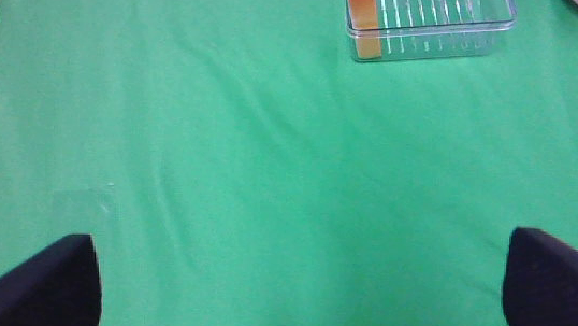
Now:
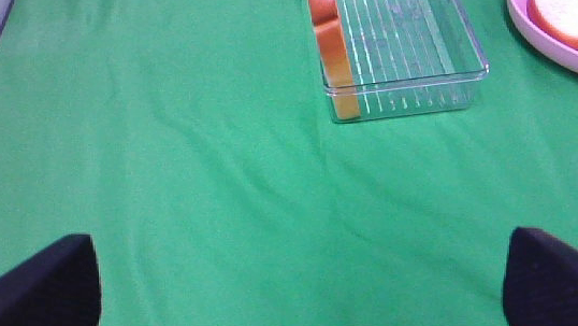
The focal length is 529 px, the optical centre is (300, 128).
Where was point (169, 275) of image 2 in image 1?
[191, 202]
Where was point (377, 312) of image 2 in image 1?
[382, 250]
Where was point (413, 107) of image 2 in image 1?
[435, 50]
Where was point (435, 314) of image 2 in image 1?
[435, 256]
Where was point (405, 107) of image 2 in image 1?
[427, 49]
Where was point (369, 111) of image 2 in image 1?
[390, 51]
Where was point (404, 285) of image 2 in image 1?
[409, 227]
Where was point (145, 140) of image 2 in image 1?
[166, 65]
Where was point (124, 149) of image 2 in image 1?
[145, 73]
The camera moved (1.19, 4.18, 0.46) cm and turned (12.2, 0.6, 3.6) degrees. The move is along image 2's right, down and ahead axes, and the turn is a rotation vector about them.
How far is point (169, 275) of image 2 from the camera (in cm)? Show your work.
In image 1: (191, 202)
Lens distortion: small
Corrected for the turn = (191, 202) rotated by (-12.2, -0.6, -3.6) degrees = (188, 330)
Shift in y = 330 - 275 = 55 px
Pixels from centre = 330 - 128 = 202 px
Depth = (focal length * move down - pixels from centre * move ahead) / shift = (529 * 4.18 - 202 * 0.46) / 55 = (2211.22 - 92.92) / 55 = 2118.3 / 55 = 38.5 cm
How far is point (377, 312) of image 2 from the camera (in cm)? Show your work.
In image 1: (382, 250)
Lens distortion: small
Corrected for the turn = (382, 250) rotated by (-12.2, -0.6, -3.6) degrees = (394, 371)
Shift in y = 371 - 312 = 59 px
Pixels from centre = 371 - 128 = 243 px
Depth = (focal length * move down - pixels from centre * move ahead) / shift = (529 * 4.18 - 243 * 0.46) / 59 = (2211.22 - 111.78) / 59 = 2099.44 / 59 = 35.6 cm
